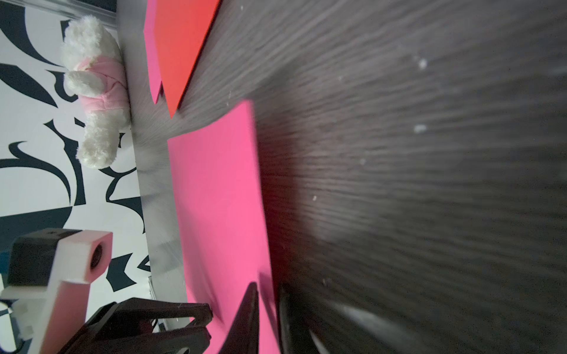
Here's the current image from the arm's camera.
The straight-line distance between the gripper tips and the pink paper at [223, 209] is 57 mm.
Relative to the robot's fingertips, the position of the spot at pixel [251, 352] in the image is lower.
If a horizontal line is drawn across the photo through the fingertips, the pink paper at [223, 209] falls above it.
